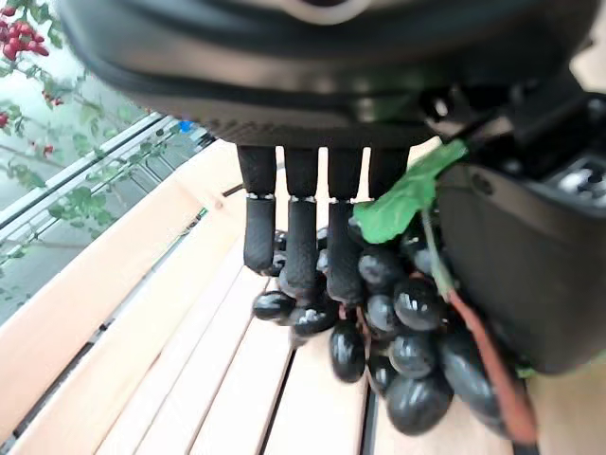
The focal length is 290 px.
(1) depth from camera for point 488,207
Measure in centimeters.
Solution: It's 7.5 cm away.
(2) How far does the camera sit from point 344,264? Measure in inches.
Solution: Roughly 5.1 in.
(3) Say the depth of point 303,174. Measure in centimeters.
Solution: I'd estimate 12.7 cm.
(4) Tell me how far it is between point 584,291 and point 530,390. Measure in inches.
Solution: Approximately 3.8 in.
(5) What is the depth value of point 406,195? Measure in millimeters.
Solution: 111 mm.
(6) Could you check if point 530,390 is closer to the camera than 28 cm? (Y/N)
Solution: Y
